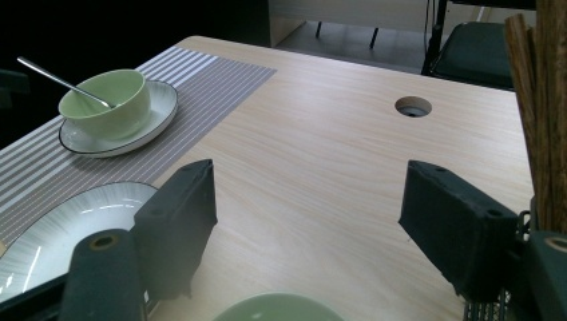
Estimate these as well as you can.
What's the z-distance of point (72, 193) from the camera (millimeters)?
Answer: about 384 mm
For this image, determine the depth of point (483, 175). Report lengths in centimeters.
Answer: about 31.9 cm
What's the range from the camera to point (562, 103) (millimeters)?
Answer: about 124 mm
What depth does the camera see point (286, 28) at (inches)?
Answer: about 82.7 in
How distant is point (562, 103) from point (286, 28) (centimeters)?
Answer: about 218.3 cm
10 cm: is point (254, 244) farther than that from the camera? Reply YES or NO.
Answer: YES
